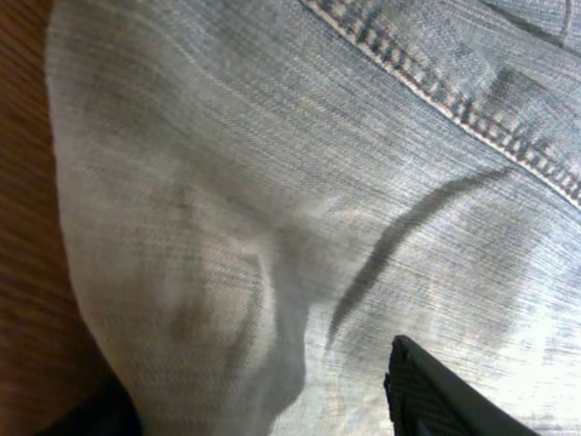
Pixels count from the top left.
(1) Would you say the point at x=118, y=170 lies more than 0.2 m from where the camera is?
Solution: No
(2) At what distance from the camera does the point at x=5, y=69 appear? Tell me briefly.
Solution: Maybe 0.077 m.
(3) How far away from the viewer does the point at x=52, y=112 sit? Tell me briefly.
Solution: About 0.078 m from the camera.
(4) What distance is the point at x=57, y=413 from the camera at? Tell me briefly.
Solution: Depth: 0.082 m.
